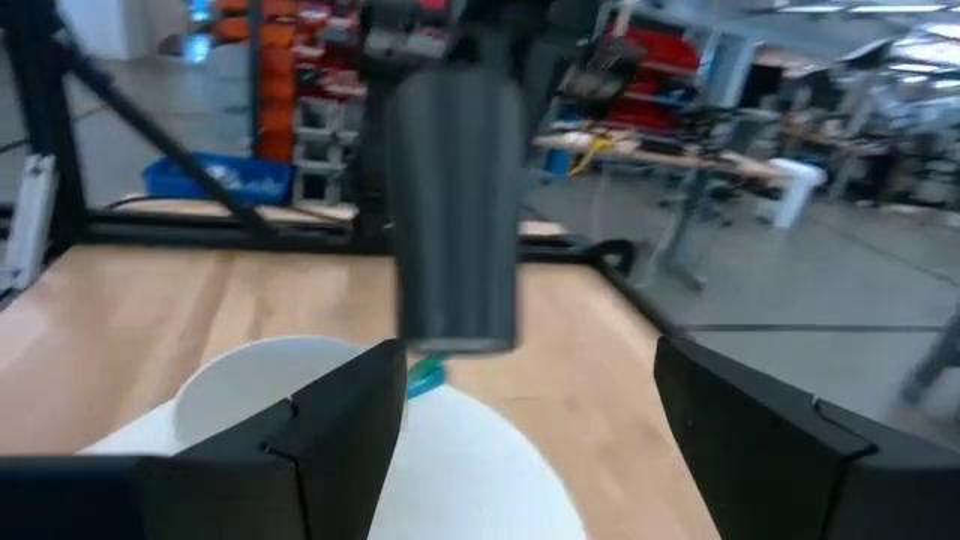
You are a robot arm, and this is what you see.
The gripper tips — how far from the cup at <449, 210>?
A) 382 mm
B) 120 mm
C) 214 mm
B
